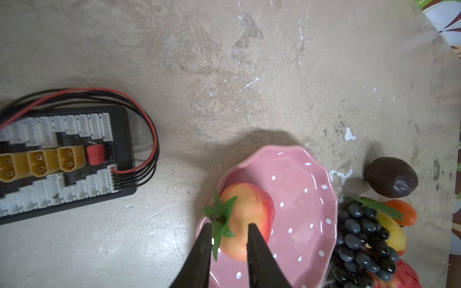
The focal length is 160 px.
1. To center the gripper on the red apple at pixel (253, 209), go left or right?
right
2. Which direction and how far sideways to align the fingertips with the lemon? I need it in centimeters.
right 25.4cm
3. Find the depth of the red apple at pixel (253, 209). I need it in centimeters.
12.5cm
